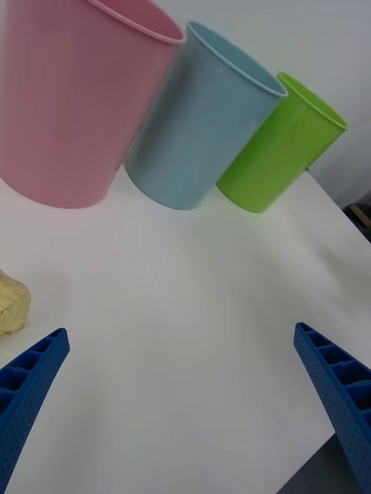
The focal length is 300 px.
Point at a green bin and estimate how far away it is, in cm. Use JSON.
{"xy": [277, 150], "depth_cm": 53.5}
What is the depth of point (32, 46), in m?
0.257
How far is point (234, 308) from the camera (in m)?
0.416
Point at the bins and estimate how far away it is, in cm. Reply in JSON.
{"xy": [205, 116], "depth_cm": 39.1}
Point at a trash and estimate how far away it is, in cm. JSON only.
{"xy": [11, 306], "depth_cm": 21.9}
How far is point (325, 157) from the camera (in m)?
1.056
